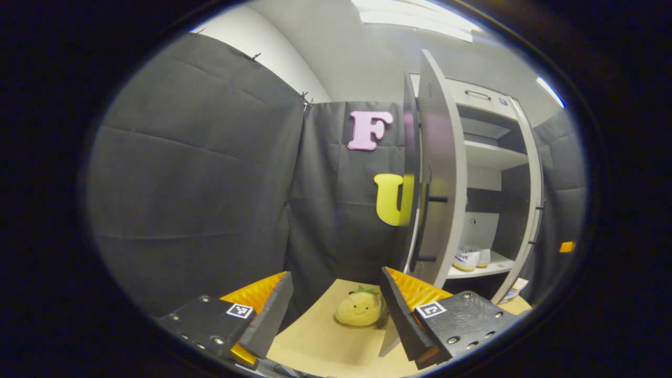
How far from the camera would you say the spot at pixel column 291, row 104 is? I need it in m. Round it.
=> 1.03 m
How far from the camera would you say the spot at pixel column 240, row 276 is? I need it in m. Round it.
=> 0.67 m
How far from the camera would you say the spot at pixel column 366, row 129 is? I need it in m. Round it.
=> 1.07 m
